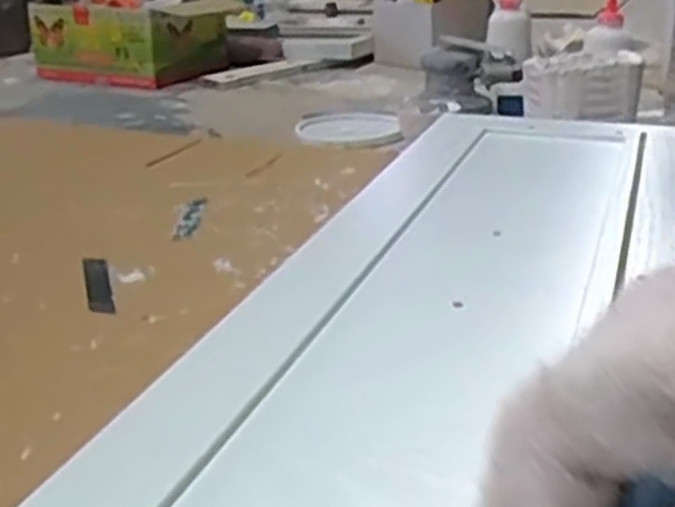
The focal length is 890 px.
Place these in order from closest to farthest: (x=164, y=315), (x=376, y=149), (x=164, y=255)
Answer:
(x=164, y=315) < (x=164, y=255) < (x=376, y=149)

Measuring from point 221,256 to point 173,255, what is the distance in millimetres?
37

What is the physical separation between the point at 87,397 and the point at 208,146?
521 mm

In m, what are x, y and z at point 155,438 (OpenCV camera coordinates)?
(-0.060, 0.061, 0.290)

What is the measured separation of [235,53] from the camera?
1.362 m

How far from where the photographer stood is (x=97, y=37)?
127.5 centimetres

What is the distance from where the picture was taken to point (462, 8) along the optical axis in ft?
4.184

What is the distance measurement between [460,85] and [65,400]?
0.643 meters

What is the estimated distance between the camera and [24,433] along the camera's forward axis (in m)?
0.426

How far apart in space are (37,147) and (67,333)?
615mm

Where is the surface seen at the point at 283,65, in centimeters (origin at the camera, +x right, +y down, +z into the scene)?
(-8.1, -28.4, 133.8)

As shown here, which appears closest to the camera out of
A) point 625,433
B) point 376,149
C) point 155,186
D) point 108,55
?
point 625,433

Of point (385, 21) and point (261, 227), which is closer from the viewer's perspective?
point (261, 227)

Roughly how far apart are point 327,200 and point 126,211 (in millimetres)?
170

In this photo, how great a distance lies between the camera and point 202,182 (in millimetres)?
800

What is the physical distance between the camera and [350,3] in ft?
7.035

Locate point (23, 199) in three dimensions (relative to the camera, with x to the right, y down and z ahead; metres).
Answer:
(-0.393, -0.068, 1.100)

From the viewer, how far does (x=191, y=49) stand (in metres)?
1.287

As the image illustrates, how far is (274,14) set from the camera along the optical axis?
6.751ft

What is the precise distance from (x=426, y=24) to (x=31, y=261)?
0.927m

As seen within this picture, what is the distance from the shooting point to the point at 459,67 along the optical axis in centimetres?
96.4

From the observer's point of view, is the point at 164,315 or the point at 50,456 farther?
the point at 164,315

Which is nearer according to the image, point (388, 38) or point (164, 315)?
point (164, 315)
